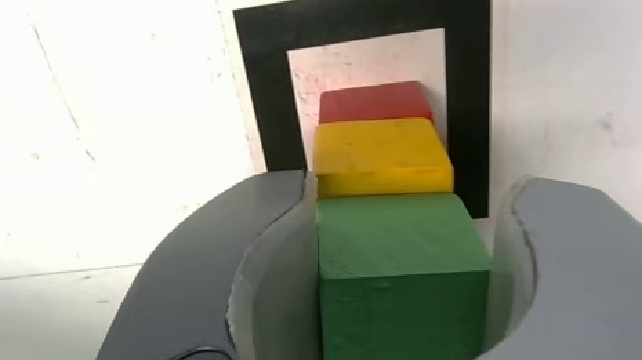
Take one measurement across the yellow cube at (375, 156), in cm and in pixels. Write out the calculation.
Real size ≈ 3.9 cm
Endpoints: (313, 159), (446, 154)
Size in the image = √((446 - 313)² + (159 - 154)²) = 133 px
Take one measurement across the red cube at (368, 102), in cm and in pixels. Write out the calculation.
Real size ≈ 4.1 cm
Endpoints: (320, 103), (426, 101)
Size in the image = √((426 - 320)² + (103 - 101)²) = 106 px
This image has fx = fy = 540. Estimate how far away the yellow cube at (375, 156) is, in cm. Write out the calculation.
Depth = focal length × real size / size in the image = 540 × 3.9 / 133 = 15.8 cm
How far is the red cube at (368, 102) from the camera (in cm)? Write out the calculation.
Depth = focal length × real size / size in the image = 540 × 4.1 / 106 = 20.9 cm
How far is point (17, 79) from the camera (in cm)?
22.2
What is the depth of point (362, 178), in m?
0.152
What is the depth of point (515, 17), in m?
0.203
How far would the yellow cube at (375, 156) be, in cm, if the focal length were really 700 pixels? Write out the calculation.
Depth = focal length × real size / size in the image = 700 × 3.9 / 133 = 20.5 cm
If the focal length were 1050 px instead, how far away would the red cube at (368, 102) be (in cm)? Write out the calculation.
Depth = focal length × real size / size in the image = 1050 × 4.1 / 106 = 40.6 cm
